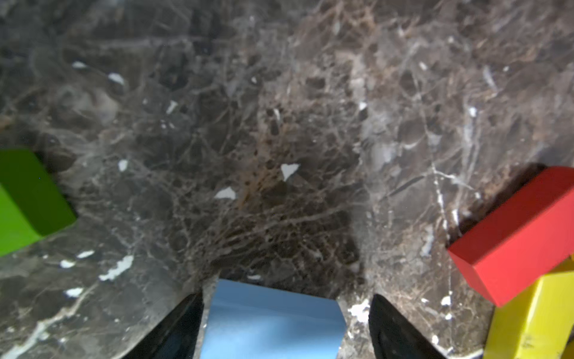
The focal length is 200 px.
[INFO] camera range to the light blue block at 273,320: 8.0 cm.
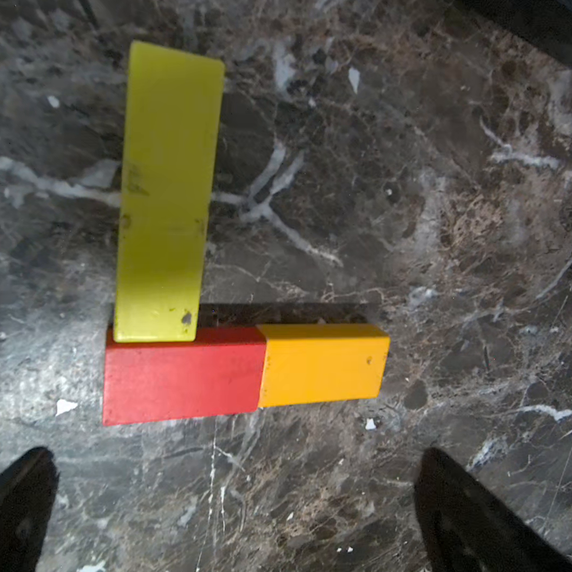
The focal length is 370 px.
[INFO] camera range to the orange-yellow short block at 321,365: 15.7 cm.
